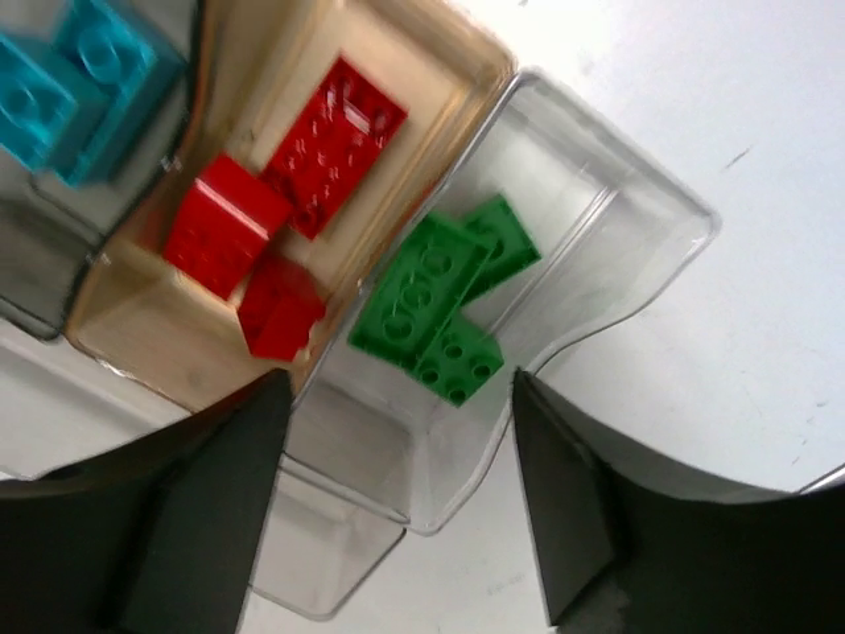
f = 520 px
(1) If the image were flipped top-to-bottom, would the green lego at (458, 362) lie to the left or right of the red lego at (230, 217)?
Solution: right
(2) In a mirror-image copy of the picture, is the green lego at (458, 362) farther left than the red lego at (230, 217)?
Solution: yes
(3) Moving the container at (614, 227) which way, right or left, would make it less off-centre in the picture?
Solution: left
